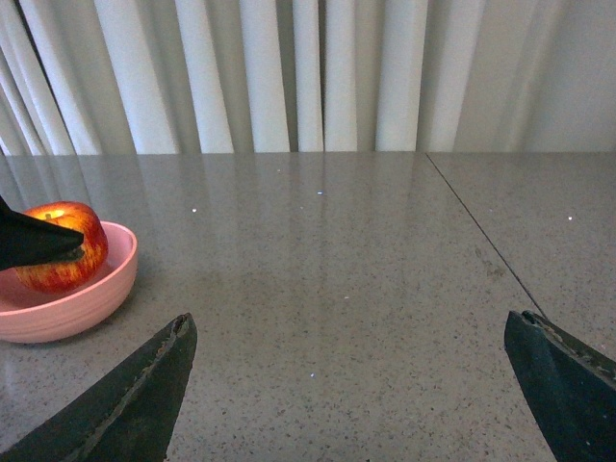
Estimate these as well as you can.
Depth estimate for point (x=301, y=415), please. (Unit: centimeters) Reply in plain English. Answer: Its depth is about 24.3 centimetres.
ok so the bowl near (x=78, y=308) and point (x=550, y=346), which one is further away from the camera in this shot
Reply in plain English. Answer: The farther one is the bowl near (x=78, y=308).
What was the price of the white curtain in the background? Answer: The price of the curtain cannot be determined from the photo.
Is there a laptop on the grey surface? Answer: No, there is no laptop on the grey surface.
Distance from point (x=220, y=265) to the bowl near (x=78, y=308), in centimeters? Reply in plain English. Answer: Around 14.7 centimetres.
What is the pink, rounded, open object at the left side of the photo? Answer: A pink bowl
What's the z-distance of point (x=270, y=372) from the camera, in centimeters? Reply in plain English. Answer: Approximately 27.2 centimetres.
